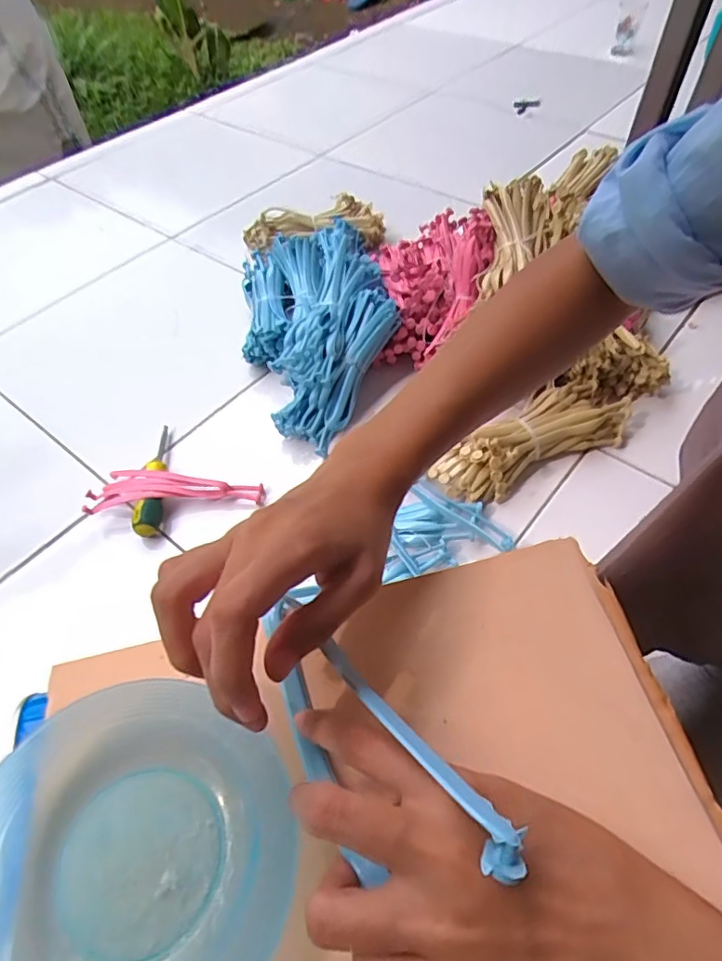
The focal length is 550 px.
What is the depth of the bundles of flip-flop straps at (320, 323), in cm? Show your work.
Edges: (325, 226), (323, 456)
Actual size ≈ 31.2 cm
Size in the image = √((325 − 323)² + (456 − 226)²) = 230 px
Distance = focal length × actual size ÷ size in the image = 550 × 31.2 ÷ 230 = 74.6 cm
